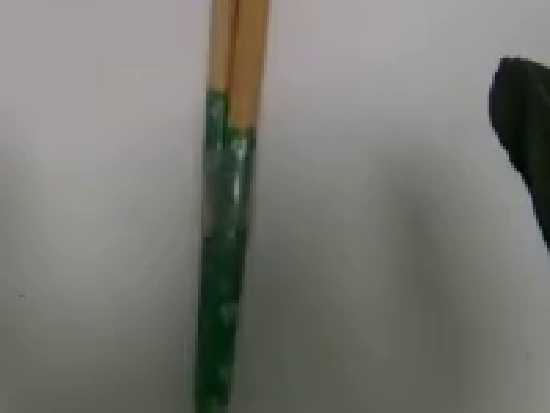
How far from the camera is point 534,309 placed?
226mm

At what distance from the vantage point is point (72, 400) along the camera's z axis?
205 millimetres

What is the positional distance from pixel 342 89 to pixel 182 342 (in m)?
0.07

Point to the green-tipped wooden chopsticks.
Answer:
(240, 20)

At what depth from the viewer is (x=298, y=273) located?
0.711ft

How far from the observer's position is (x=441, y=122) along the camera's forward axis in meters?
0.22

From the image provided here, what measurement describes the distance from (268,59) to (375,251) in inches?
2.02

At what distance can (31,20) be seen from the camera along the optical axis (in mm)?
205

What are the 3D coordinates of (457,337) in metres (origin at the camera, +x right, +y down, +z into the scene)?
(0.040, 0.029, 0.223)

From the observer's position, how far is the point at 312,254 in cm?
21.7

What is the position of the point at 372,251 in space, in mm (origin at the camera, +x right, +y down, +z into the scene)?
(21, 10, 219)

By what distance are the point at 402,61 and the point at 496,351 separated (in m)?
0.07

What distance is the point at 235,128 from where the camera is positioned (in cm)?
21.4

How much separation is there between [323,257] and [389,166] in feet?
0.09

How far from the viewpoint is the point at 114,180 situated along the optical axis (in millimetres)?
208
